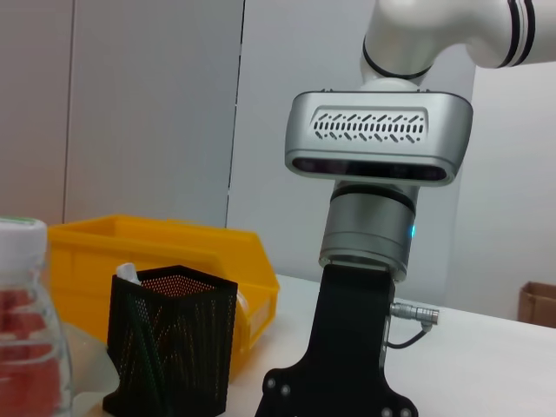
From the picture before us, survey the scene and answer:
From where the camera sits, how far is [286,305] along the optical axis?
29.73 inches

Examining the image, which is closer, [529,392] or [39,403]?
[39,403]

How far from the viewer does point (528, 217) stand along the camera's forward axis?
2526mm

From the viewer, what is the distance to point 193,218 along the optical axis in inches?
34.84

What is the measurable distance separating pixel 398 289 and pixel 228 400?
1.651 feet

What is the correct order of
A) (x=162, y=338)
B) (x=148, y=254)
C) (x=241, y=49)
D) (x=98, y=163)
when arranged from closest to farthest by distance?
(x=162, y=338)
(x=148, y=254)
(x=98, y=163)
(x=241, y=49)

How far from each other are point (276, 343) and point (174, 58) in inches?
17.10

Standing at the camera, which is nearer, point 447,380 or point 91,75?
point 447,380

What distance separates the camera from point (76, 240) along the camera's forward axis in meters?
0.516

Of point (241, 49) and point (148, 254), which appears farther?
point (241, 49)

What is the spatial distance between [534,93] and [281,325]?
2.153 meters

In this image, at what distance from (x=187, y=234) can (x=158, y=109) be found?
0.728 ft

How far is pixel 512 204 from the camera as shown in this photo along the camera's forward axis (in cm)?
254.0

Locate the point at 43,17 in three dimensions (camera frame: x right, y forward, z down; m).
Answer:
(-0.236, 0.552, -0.200)

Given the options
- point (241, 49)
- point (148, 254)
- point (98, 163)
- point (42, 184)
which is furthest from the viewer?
point (241, 49)

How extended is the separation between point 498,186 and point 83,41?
7.646ft

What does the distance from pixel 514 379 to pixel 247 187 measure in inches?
21.71

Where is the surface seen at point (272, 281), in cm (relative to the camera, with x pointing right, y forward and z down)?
(0.0, 61.3, 8.2)

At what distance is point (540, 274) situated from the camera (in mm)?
2560

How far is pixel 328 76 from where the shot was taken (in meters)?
0.905

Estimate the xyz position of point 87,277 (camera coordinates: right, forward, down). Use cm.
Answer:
(-18.1, 52.2, 6.6)

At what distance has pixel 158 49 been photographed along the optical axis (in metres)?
0.736

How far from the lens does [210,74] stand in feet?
2.854
